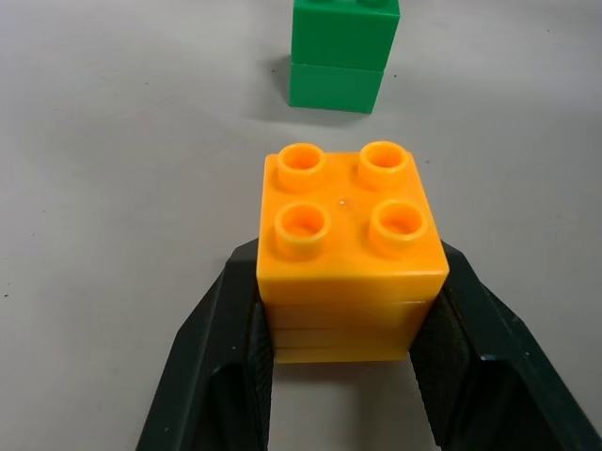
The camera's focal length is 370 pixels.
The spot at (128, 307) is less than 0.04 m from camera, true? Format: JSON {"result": false}
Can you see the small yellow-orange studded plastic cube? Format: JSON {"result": true}
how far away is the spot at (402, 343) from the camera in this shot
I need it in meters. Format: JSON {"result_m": 0.081}
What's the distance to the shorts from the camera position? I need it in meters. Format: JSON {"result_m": null}
